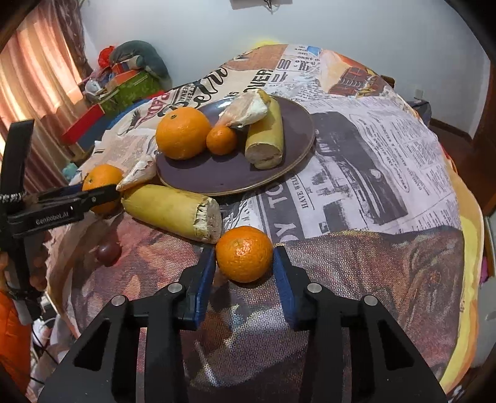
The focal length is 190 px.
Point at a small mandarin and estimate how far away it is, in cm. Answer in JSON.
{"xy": [244, 253], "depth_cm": 10.5}
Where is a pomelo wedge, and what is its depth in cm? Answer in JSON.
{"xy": [245, 110], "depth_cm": 16.4}
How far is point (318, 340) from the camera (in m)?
0.05
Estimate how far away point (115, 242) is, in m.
0.15
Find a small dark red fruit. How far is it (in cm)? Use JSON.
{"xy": [108, 253], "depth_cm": 14.2}
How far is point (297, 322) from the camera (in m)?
0.06
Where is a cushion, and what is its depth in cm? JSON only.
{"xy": [150, 55], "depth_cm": 107.0}
